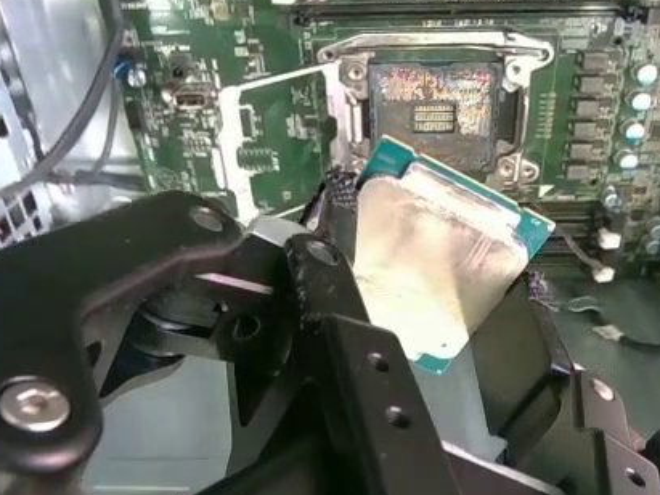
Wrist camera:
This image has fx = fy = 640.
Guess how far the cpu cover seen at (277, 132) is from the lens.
308 millimeters
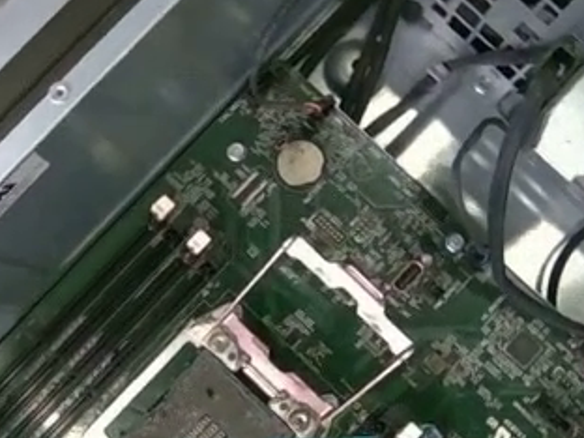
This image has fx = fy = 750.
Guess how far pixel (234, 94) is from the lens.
324 millimeters
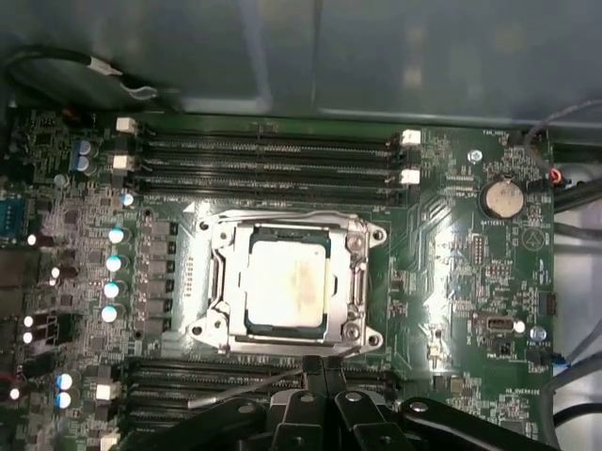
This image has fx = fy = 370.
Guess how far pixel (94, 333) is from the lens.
199 millimeters
